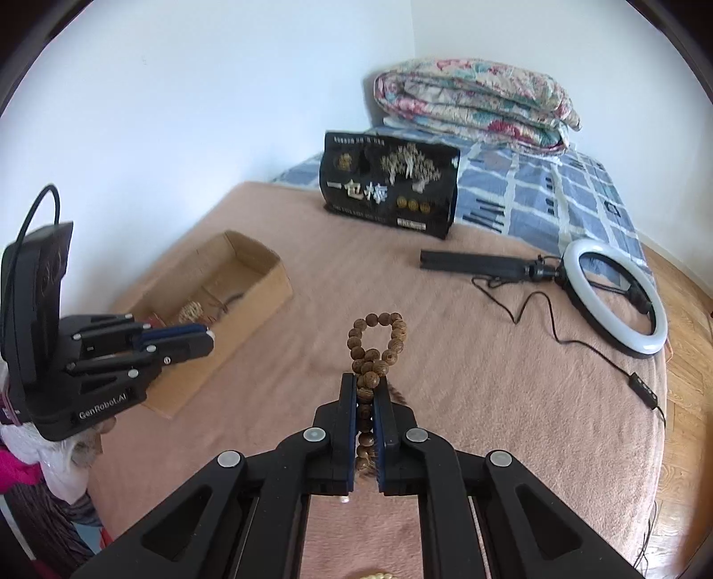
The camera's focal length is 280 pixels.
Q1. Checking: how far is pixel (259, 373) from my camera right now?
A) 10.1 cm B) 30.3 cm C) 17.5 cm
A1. B

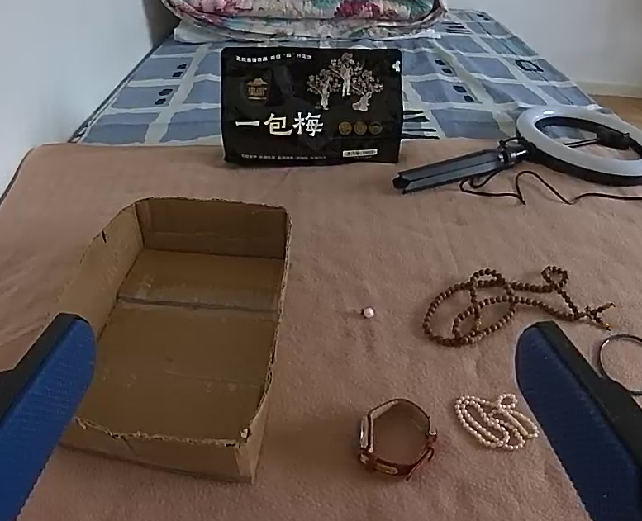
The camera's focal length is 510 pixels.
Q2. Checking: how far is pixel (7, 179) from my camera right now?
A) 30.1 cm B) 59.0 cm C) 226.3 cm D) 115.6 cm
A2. B

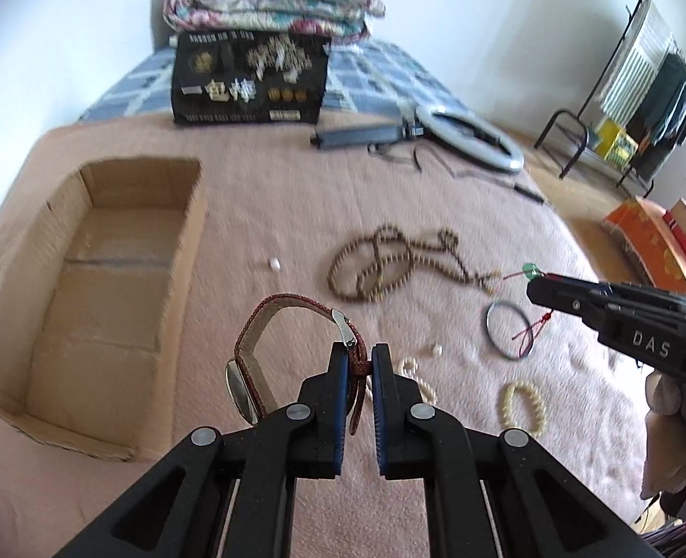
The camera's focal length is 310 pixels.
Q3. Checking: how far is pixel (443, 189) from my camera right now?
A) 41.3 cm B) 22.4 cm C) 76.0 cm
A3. A

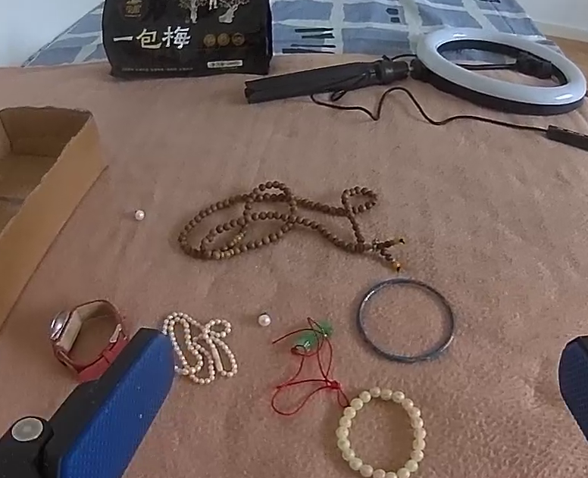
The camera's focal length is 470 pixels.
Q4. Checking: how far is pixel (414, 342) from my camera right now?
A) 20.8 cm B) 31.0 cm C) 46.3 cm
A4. B

